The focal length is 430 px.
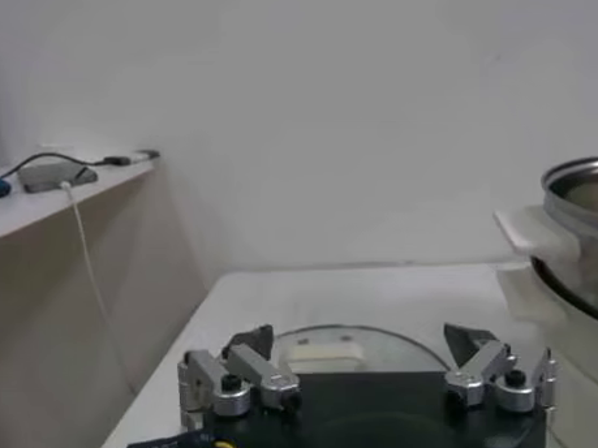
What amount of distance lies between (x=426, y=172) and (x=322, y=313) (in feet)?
0.92

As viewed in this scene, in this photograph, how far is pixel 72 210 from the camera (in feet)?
2.62

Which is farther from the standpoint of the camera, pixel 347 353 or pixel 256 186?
pixel 256 186

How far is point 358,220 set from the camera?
2.369 feet

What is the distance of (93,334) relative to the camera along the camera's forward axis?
881 millimetres

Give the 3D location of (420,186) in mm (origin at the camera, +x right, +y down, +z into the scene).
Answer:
(199, -61, 687)

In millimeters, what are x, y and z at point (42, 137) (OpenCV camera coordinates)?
(-435, -147, 770)

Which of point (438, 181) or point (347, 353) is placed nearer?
point (347, 353)

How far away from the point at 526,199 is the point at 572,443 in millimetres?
429

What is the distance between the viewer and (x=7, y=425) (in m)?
1.00

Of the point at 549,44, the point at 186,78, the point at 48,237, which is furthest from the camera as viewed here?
the point at 48,237

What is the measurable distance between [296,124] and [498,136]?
0.32m

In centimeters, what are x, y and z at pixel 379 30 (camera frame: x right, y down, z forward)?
(12.0, -28.4, 62.5)

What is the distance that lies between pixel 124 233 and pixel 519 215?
67.6 cm

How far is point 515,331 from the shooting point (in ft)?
1.69

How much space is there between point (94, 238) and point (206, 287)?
0.721 ft

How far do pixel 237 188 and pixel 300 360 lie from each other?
1.296 feet

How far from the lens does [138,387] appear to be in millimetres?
901

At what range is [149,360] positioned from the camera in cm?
88.0

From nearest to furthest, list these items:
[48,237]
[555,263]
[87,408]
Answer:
[555,263] < [48,237] < [87,408]

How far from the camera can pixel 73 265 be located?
837 millimetres

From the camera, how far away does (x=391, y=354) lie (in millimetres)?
497

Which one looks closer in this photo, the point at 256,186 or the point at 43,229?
the point at 256,186
